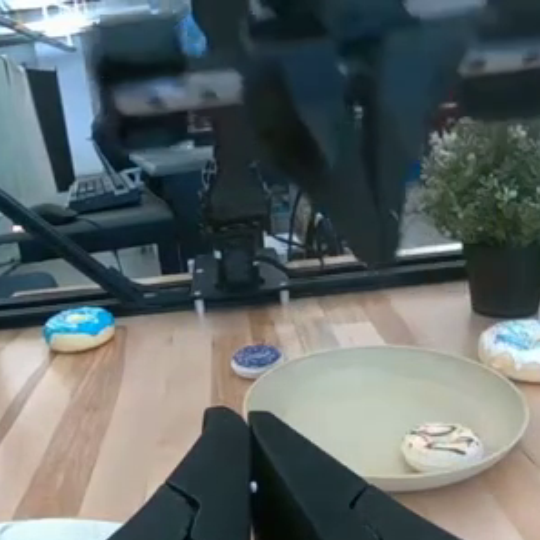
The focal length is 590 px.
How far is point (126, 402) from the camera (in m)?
0.539
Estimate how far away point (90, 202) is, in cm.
119.5
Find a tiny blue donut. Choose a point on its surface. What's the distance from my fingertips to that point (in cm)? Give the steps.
Where the fingertips would meet: at (244, 433), depth ≈ 10.9 cm
Tiny blue donut: at (80, 328), depth ≈ 67.4 cm
Forward = object depth - fingertip depth = 67.4 - 10.9 = 56.5 cm
Right of the fingertips ≈ -13.2 cm
Down from the fingertips ≈ -2.4 cm
Distance = sqrt(forward^2 + right^2 + down^2) = sqrt(56.5^2 + (-13.2)^2 + (-2.4)^2) = 58.1 cm
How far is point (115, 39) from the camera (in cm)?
20.1
